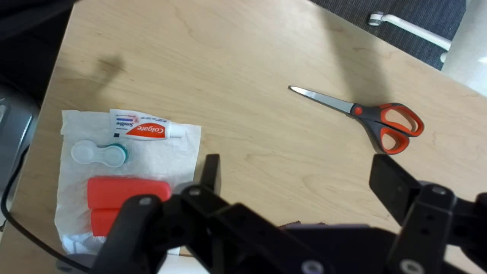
Does a 16 millimeters opening suffice to grasp the toothpaste tube at pixel 137,126 across its width? Return JSON.
Answer: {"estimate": false}
Please tell me how long the toothpaste tube at pixel 137,126 is. Use millimeters. Roughly is fine. Return JSON.
Answer: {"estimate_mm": 96}
What is the distance between the camera and the toothpaste tube at pixel 137,126? Use millimeters. Roughly is fine. Return JSON.
Answer: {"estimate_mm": 372}
